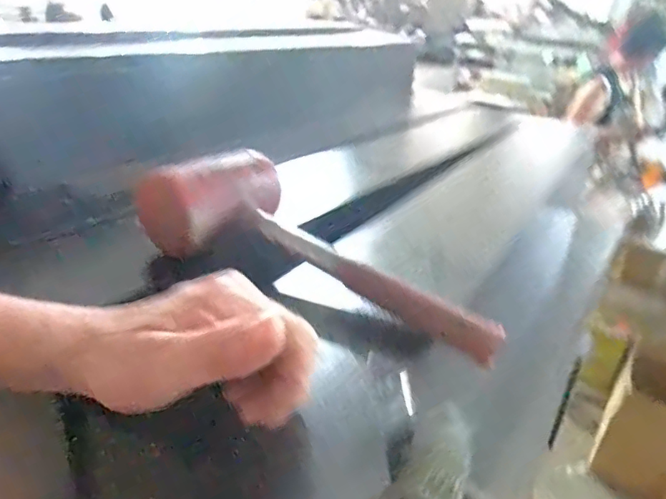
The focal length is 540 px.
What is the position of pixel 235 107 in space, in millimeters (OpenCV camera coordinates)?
(-139, -198, 771)

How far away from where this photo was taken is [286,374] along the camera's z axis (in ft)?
0.778

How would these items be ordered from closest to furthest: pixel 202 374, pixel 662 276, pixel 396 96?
pixel 202 374
pixel 396 96
pixel 662 276

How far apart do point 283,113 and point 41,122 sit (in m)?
0.360

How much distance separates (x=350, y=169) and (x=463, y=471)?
23.34 inches

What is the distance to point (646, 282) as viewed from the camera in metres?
2.554

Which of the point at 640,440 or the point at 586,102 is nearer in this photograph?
the point at 640,440

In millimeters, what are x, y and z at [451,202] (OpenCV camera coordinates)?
(259, -100, 1203)

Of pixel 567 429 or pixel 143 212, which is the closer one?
pixel 143 212

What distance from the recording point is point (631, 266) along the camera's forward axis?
2.583 m

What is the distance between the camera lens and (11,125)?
1.885 ft

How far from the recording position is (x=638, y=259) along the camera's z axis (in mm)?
2555

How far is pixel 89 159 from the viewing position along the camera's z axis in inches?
26.35

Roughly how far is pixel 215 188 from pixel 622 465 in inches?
88.34

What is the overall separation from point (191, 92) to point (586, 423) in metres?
2.066

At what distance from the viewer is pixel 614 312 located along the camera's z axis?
2.273 meters

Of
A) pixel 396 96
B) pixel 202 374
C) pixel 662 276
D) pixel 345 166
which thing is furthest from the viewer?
pixel 662 276

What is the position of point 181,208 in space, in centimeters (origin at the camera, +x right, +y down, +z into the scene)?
(-11.4, -3.0, 40.1)

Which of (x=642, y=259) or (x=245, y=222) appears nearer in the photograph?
(x=245, y=222)

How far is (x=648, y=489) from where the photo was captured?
6.433 feet

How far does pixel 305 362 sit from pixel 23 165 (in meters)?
0.535

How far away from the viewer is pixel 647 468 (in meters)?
2.008

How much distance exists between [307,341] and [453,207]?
1.021m
